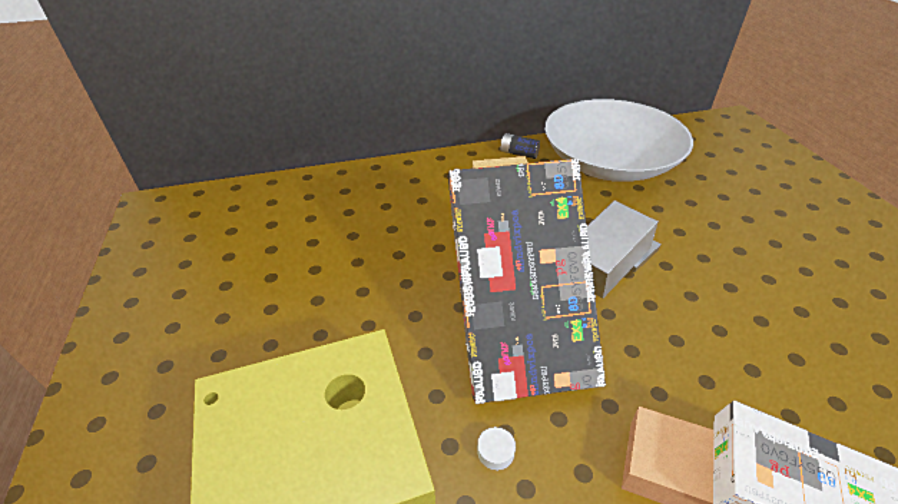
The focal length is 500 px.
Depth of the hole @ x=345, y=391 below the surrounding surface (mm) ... 36
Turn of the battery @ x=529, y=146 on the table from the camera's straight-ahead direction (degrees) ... 65
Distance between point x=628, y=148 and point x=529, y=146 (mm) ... 148
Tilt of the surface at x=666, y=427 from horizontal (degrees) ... 0
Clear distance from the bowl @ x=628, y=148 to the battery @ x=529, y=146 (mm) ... 15
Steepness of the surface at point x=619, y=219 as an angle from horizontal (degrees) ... 8
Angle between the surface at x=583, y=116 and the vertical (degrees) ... 39
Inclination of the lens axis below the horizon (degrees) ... 42
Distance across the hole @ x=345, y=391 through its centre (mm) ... 30
